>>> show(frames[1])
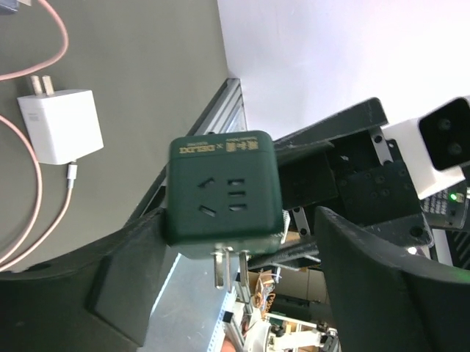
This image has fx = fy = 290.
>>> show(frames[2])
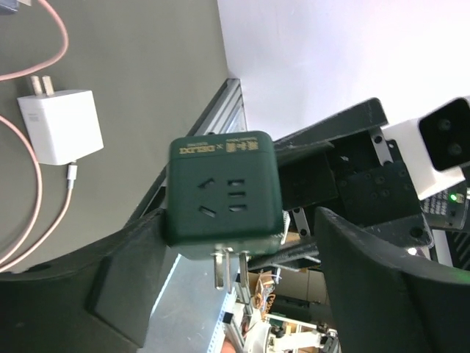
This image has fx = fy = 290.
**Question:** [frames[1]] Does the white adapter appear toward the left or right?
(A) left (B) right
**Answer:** A

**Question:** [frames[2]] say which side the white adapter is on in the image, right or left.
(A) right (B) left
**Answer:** B

